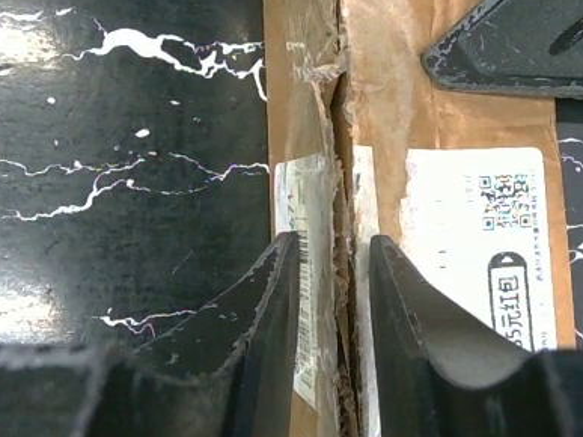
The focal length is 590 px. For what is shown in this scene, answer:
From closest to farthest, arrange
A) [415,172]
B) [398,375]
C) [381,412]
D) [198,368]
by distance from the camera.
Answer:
[198,368], [398,375], [381,412], [415,172]

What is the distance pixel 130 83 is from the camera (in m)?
0.202

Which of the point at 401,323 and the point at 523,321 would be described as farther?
the point at 523,321

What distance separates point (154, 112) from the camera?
8.06 inches

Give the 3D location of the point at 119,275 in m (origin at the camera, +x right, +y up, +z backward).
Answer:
(-0.056, -0.018, -0.202)

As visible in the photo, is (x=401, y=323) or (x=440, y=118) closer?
(x=401, y=323)

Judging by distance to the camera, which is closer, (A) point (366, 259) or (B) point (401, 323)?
(B) point (401, 323)

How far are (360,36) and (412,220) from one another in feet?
0.166

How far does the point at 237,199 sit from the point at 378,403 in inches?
3.71

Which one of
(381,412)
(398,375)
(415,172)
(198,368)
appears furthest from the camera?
(415,172)

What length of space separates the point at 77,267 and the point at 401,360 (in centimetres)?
13.9

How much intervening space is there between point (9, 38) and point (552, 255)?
18.1 cm

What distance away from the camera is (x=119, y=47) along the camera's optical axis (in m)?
0.201

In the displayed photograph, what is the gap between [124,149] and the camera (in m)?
0.202

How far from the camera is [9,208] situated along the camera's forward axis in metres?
0.192

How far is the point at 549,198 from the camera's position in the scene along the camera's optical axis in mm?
170

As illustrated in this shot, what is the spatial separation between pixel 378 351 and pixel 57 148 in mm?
124

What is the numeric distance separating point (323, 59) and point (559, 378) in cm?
13.3

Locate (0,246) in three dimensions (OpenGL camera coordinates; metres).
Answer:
(-0.090, -0.008, -0.191)

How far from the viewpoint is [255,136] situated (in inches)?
8.49

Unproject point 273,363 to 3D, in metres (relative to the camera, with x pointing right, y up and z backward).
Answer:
(-0.003, -0.026, -0.109)

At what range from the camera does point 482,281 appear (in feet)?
0.538

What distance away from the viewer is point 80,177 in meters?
0.198
